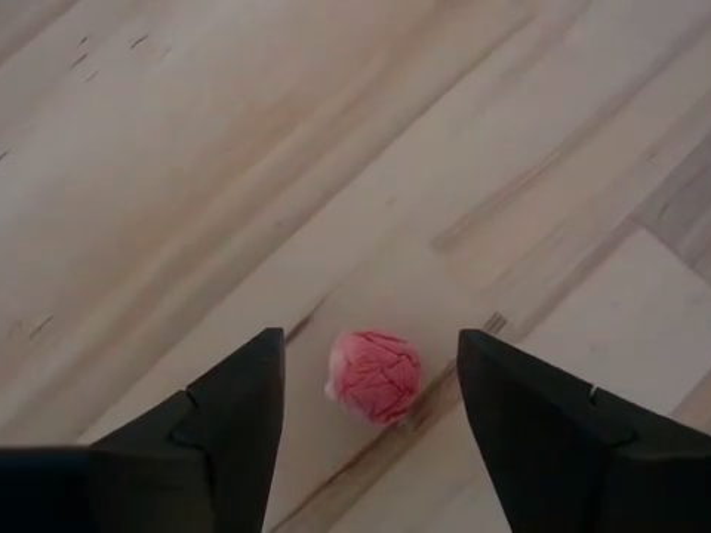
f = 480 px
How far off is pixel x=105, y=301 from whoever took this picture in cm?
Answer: Estimated at 14.2 centimetres.
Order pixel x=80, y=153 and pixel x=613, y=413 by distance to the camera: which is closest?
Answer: Pixel x=613, y=413 is in front.
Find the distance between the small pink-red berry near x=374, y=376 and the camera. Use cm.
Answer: The small pink-red berry near x=374, y=376 sits about 12.9 centimetres away.
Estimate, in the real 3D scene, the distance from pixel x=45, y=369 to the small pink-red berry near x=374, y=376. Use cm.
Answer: Around 9.8 centimetres.
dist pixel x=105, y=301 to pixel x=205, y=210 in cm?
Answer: Roughly 4.1 centimetres in a straight line.
